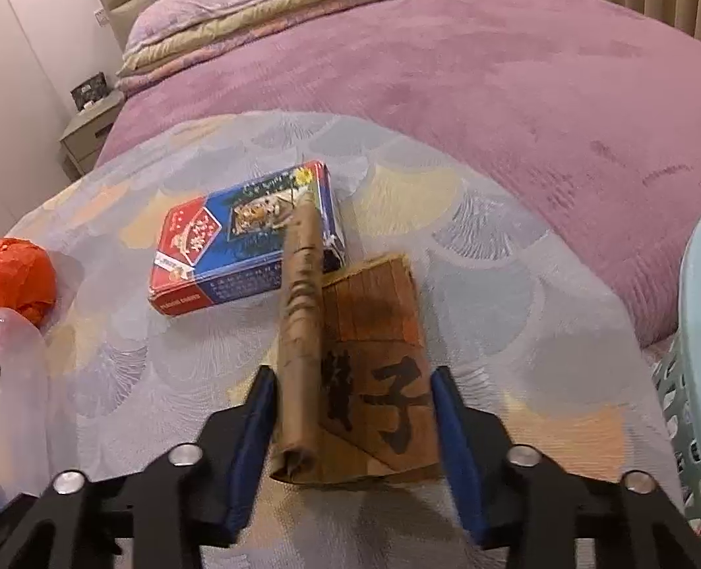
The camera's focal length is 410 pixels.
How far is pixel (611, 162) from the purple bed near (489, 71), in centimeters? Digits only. 32.9
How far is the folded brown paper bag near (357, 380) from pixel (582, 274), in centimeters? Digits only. 9.6
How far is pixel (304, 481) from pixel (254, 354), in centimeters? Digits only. 6.3
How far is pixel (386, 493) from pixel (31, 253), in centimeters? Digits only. 24.0
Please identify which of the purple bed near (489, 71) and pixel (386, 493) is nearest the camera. pixel (386, 493)
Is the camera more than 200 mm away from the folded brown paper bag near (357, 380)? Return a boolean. False
